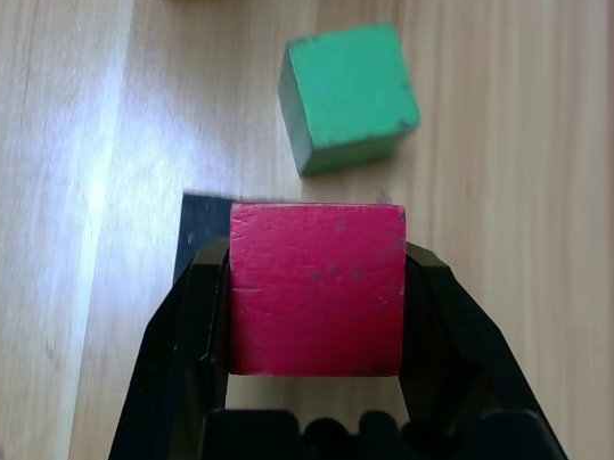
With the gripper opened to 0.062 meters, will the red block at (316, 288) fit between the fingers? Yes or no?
yes

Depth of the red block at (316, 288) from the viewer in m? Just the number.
0.102

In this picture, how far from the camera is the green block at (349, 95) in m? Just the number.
0.159

